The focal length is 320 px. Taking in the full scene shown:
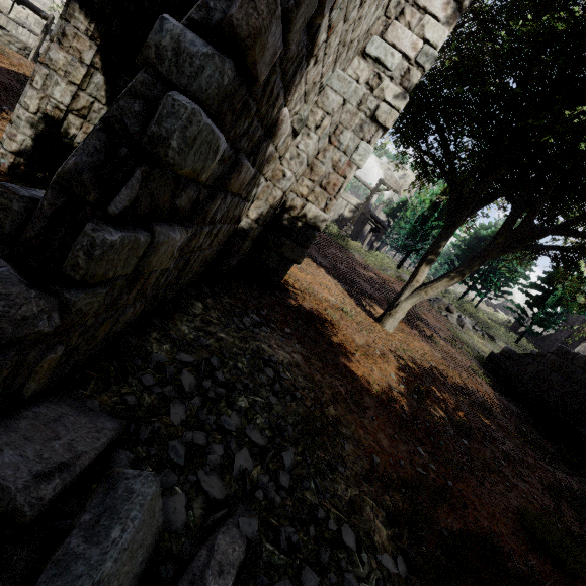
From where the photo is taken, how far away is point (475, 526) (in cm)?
399

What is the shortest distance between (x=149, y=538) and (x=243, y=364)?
227cm

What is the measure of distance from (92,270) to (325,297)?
7.27 m

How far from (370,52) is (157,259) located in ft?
20.7

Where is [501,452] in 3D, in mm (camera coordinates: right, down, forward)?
(4059, 3104, 6502)

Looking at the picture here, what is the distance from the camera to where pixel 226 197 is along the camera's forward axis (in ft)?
11.6

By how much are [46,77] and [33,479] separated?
18.0 ft

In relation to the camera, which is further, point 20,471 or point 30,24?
point 30,24

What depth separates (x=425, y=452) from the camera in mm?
4886

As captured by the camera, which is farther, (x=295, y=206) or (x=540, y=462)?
(x=540, y=462)

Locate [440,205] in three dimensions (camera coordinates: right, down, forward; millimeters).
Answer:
(12601, -7488, 27661)

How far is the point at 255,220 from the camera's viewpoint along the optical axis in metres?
5.57

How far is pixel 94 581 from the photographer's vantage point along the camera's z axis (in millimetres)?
1428

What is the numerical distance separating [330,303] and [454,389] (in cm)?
369

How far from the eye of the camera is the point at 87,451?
206 centimetres

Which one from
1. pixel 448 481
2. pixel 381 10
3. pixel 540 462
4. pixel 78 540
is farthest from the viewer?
pixel 540 462

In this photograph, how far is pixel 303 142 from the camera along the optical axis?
5353mm

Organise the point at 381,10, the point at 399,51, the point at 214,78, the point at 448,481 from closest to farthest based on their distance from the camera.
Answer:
1. the point at 214,78
2. the point at 448,481
3. the point at 381,10
4. the point at 399,51

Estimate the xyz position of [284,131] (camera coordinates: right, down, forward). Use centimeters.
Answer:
(-11, -216, 423)

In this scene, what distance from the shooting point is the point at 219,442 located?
9.72 ft

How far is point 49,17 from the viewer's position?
10.3 metres

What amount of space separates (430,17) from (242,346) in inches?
278

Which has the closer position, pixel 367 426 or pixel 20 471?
pixel 20 471
